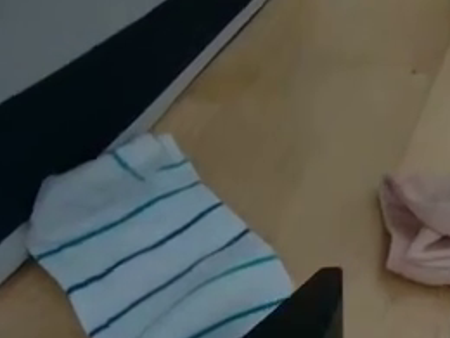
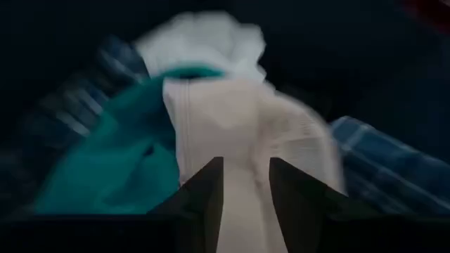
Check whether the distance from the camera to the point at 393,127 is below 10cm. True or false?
false
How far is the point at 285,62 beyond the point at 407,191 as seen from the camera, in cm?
13cm
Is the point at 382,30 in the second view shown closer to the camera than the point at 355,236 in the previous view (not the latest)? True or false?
true
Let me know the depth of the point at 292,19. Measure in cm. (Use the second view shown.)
23cm
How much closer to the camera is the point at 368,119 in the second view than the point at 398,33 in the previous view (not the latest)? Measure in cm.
15cm
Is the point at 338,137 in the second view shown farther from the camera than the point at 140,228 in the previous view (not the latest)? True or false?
false
